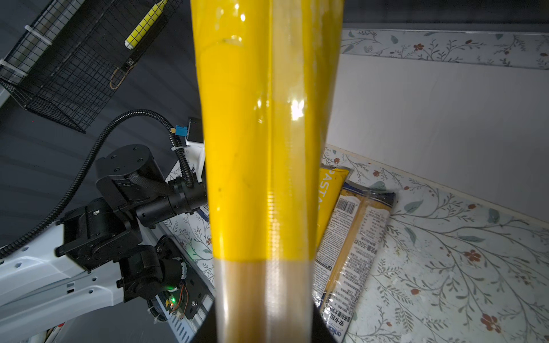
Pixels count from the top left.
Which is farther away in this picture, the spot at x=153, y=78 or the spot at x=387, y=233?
spot at x=153, y=78
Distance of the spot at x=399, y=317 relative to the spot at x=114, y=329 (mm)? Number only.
665
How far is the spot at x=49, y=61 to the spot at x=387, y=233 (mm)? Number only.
727
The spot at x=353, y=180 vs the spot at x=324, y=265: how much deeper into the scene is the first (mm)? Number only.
54
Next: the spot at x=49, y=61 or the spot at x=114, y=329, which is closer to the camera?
spot at x=49, y=61
